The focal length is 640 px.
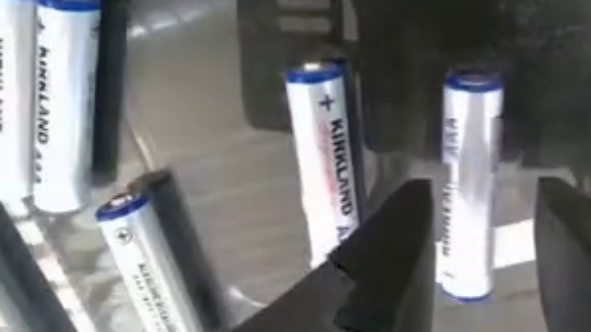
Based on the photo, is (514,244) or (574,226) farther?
(514,244)

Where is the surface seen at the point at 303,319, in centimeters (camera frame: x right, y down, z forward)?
(0.1, 1.4, 6.4)

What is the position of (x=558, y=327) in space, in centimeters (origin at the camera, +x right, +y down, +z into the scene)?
(3.7, 2.3, 8.9)

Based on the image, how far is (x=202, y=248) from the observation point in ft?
0.476

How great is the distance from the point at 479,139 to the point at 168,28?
6.2 cm

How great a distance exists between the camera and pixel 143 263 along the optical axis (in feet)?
0.453

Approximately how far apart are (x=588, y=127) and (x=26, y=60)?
0.353 ft

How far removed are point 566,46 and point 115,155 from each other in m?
0.093

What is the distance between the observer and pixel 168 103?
0.433 feet

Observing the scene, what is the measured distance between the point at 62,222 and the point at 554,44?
110 millimetres

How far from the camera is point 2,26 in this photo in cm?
12.5

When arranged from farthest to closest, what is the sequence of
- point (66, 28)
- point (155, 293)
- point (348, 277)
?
point (155, 293)
point (66, 28)
point (348, 277)

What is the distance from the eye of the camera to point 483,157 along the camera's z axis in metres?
0.114

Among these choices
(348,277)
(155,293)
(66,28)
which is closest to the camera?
(348,277)

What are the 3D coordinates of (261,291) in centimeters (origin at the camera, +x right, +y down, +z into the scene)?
(-0.6, 2.7, 14.6)

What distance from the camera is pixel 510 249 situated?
0.433ft

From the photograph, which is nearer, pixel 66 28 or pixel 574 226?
pixel 574 226

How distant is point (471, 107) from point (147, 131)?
2.57 inches

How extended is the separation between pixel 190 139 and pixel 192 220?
0.019m

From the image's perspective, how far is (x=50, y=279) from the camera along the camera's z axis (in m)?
0.158

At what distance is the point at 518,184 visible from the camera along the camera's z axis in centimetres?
12.6

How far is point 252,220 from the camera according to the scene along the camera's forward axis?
0.139 m
